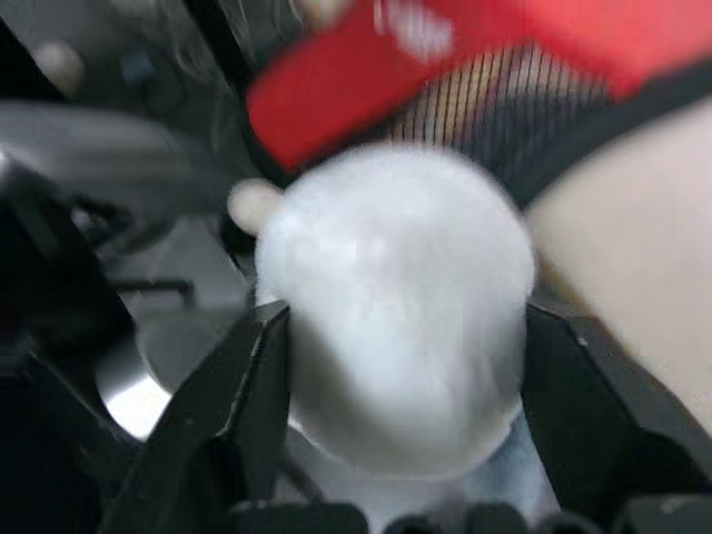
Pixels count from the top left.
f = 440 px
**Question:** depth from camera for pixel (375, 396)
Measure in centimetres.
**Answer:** ~8.3 cm.

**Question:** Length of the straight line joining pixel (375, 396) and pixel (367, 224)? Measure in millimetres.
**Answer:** ~33 mm.

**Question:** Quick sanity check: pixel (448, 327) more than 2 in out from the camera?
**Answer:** Yes.

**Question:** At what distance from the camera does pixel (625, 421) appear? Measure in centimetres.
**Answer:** ~6.3 cm.

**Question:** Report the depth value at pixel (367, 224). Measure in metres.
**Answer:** ~0.085 m.

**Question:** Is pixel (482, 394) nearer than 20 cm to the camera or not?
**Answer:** Yes.

